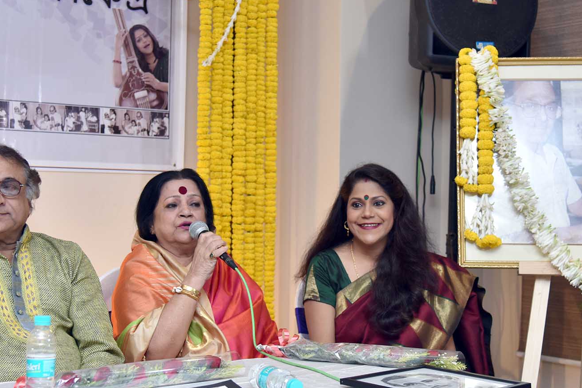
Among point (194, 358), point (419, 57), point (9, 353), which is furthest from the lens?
point (419, 57)

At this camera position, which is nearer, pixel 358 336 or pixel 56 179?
pixel 358 336

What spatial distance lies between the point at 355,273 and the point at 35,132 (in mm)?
1684

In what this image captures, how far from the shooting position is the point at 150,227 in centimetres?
271

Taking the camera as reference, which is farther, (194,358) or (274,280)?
(274,280)

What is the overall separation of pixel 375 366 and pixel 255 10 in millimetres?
2138

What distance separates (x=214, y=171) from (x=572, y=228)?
5.16ft

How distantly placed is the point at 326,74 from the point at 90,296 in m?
1.79

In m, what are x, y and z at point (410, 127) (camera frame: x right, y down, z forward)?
(0.59, -0.33, 3.78)

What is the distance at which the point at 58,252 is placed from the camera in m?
2.37

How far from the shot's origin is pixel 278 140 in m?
4.11

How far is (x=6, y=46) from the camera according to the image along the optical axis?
3493 millimetres

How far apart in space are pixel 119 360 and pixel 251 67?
1.69 metres

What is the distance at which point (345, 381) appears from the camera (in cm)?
161

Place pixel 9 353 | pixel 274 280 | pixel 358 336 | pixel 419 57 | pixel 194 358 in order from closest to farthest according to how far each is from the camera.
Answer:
1. pixel 194 358
2. pixel 9 353
3. pixel 358 336
4. pixel 419 57
5. pixel 274 280

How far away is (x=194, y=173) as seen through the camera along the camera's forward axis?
2775 mm

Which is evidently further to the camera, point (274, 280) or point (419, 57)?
point (274, 280)

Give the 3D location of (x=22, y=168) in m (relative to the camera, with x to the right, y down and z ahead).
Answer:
(-0.81, -0.08, 2.34)

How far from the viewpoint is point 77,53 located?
3646mm

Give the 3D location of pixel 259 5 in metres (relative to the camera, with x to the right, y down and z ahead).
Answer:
(-0.15, -0.87, 3.55)

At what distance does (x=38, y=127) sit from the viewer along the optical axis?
11.6 ft

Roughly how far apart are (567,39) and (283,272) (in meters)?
1.80

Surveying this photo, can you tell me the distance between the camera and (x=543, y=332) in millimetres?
2714
